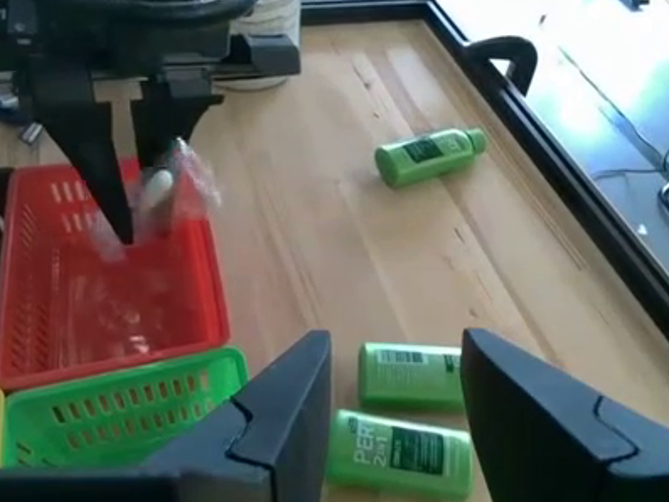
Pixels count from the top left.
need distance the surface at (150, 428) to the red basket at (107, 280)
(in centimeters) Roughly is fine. 12cm.
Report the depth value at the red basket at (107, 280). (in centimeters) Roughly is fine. 37cm.
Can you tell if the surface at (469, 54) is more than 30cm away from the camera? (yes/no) Yes.
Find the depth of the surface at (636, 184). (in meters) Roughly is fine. 1.79m.
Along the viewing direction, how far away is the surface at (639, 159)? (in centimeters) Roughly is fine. 188cm.
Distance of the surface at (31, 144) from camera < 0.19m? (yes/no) No.
